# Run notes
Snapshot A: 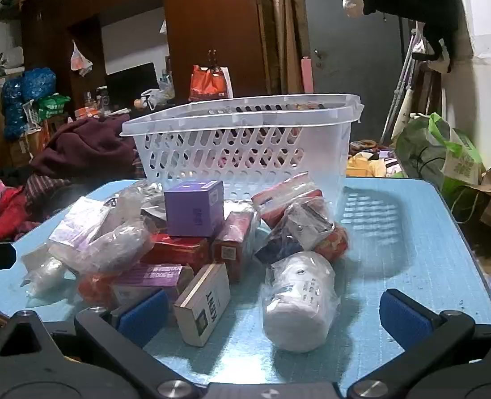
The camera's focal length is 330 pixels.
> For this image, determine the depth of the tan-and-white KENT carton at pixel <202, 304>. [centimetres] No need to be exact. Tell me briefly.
Somewhere near 22 centimeters.
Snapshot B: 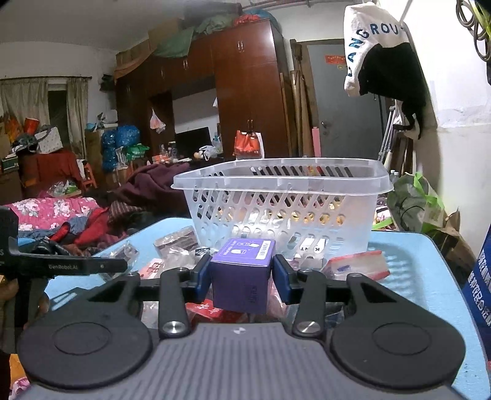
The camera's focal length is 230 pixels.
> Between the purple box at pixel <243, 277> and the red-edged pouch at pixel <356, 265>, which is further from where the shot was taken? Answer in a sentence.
The red-edged pouch is deeper.
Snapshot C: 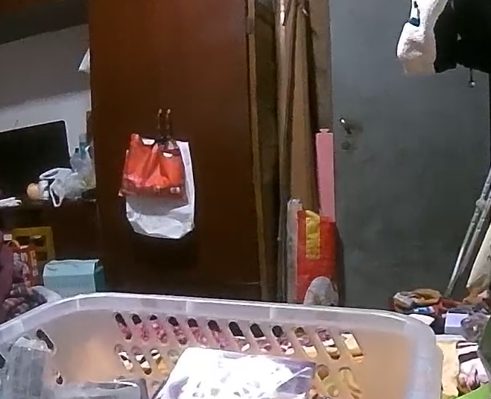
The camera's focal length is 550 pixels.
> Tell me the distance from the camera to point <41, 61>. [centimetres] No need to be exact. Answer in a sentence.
The camera is 321 centimeters from point <41, 61>.
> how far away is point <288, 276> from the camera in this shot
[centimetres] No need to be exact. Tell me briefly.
Roughly 262 centimeters.
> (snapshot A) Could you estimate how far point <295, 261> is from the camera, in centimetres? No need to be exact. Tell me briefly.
Roughly 23 centimeters.
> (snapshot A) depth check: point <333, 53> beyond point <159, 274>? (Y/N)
Y
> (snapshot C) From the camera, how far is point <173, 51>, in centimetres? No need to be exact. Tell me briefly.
Approximately 247 centimeters.
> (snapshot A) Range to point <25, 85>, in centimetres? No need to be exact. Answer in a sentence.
It's 265 centimeters away.
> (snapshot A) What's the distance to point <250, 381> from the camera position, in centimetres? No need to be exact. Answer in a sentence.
The camera is 19 centimeters from point <250, 381>.
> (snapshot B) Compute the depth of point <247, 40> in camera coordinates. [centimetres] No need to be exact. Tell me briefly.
About 212 centimeters from the camera.
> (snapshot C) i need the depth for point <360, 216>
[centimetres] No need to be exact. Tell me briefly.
Close to 266 centimeters.
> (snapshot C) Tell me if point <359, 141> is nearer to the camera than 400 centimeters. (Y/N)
Y
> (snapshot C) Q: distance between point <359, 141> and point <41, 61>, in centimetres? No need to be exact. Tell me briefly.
197 centimeters
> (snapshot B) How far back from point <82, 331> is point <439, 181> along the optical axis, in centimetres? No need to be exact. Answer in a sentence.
Point <439, 181> is farther by 79 centimeters.
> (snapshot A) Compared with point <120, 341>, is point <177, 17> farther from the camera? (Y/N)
Y
